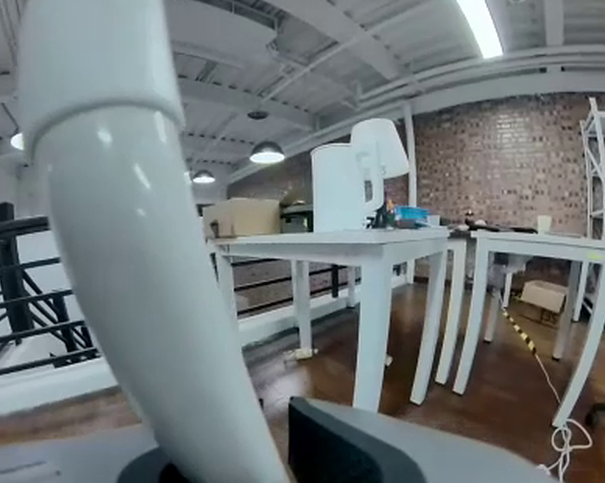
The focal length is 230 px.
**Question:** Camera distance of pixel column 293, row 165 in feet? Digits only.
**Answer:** 16.3

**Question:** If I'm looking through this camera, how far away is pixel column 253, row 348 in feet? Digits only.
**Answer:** 4.8

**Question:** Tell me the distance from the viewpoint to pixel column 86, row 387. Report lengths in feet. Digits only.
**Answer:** 2.6

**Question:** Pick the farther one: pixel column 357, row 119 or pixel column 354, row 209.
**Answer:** pixel column 357, row 119

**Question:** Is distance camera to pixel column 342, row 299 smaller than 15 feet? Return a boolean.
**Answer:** true

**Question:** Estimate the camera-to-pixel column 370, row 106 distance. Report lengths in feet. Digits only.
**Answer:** 11.2

